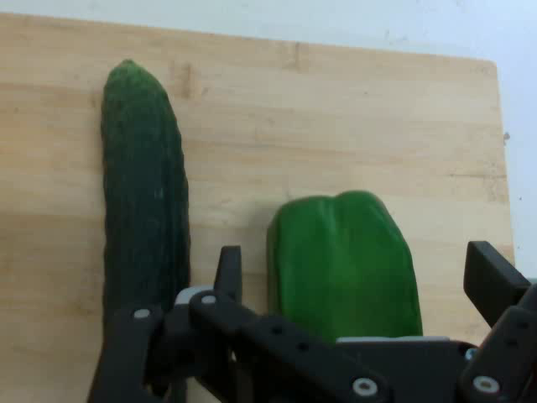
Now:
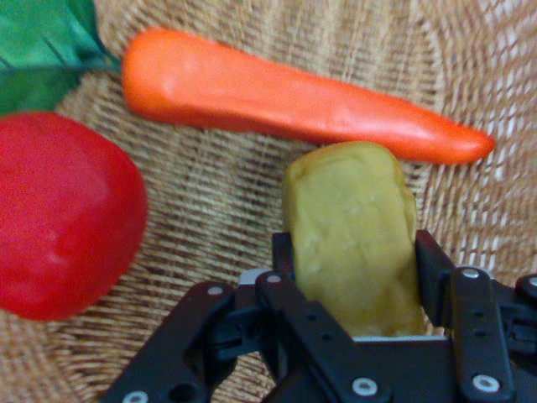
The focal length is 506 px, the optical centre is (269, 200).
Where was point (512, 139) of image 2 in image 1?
out of view
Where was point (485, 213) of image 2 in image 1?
out of view
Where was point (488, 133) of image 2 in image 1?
out of view
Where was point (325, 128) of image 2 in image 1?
out of view
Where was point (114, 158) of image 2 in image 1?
out of view
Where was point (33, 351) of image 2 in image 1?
out of view
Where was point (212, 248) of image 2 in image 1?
out of view
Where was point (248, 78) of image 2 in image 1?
out of view
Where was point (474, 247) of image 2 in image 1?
out of view
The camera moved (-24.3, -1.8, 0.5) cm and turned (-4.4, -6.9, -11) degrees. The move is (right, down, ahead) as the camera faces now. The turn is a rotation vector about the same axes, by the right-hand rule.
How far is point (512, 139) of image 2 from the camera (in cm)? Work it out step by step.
Same point in image 1: out of view, so can't triangulate
Estimated depth ≈ 23.7 cm
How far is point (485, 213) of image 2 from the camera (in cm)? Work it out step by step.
Same point in image 1: out of view, so can't triangulate
Estimated depth ≈ 23.7 cm
